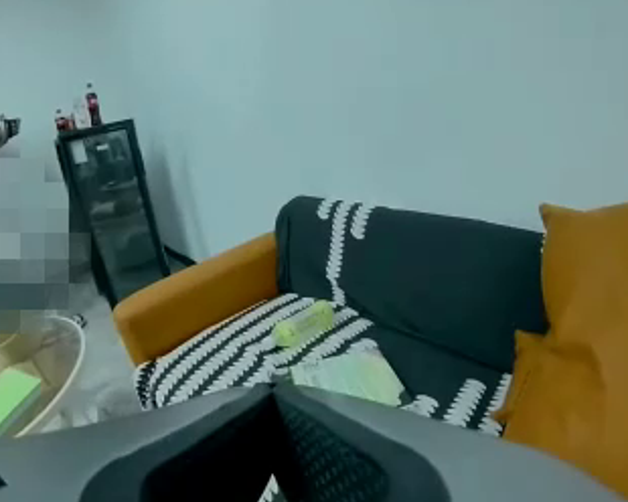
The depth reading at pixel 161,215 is 200.8cm.
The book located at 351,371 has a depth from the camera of 61.7cm.
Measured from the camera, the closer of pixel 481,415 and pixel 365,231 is pixel 481,415.
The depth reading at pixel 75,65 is 165.7cm.
